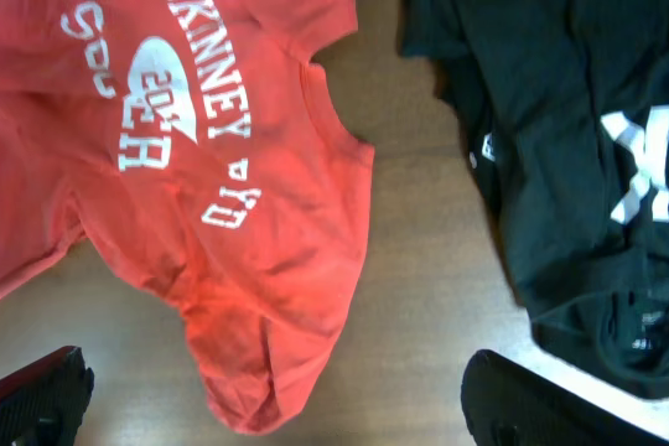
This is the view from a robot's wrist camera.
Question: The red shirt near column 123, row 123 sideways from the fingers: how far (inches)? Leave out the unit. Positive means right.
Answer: -5.9

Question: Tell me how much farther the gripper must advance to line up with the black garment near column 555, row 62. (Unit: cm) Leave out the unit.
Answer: 24.4

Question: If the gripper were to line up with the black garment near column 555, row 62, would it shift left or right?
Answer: right

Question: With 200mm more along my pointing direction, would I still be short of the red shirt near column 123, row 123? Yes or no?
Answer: Yes.

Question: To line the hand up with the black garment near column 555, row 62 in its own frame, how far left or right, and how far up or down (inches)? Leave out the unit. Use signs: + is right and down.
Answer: [8.0, -2.2]

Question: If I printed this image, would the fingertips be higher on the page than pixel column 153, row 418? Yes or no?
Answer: Yes.

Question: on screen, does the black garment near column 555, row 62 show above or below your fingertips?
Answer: Above.

